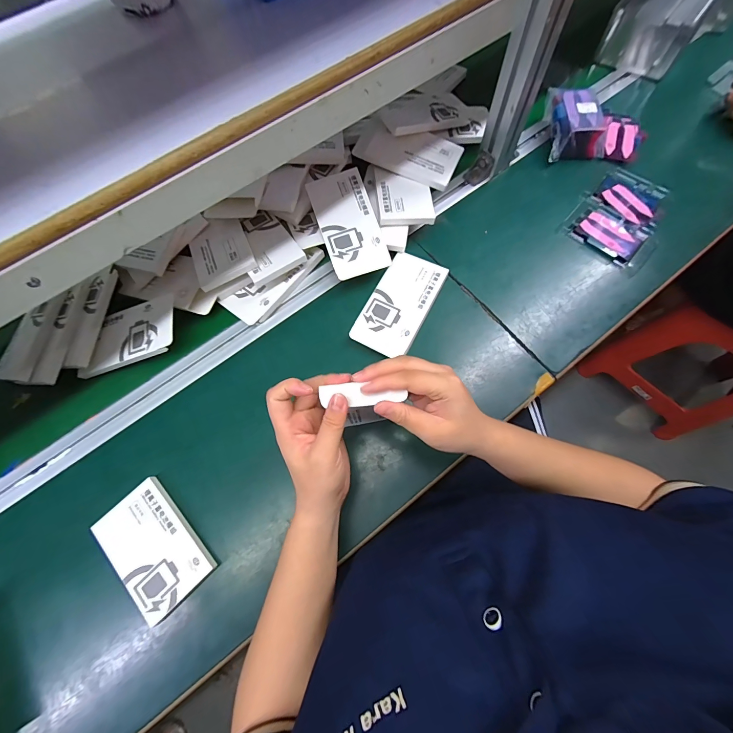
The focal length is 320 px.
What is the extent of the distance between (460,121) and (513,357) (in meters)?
0.395

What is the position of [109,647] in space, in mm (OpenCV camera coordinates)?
(-282, 309, 356)

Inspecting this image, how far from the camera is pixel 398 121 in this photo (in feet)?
1.604

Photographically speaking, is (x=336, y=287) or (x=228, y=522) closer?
(x=228, y=522)

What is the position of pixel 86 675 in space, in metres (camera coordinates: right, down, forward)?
(-0.301, 0.332, 0.348)

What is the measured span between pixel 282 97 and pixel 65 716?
0.651 m

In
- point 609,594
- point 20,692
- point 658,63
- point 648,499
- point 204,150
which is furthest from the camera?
point 658,63

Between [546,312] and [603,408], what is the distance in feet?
2.981

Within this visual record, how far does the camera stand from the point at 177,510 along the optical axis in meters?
0.389

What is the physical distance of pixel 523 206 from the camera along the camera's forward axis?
0.523 meters

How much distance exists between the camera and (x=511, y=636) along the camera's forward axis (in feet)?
0.598

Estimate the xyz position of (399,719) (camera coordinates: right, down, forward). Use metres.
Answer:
(0.018, 0.191, 0.175)

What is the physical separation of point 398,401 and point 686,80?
0.963m

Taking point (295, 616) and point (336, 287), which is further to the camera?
point (336, 287)

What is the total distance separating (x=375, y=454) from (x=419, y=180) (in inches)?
15.98

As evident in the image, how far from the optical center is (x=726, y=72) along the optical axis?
0.574 m

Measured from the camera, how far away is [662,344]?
883 mm

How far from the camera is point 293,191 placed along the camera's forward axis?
46.9 centimetres

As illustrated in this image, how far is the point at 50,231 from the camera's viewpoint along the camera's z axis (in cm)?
25.0

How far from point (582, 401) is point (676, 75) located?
2.900ft

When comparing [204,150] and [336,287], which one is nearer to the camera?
[204,150]

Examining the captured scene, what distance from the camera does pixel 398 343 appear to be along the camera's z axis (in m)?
0.439

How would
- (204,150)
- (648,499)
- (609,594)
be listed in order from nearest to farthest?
(609,594)
(204,150)
(648,499)
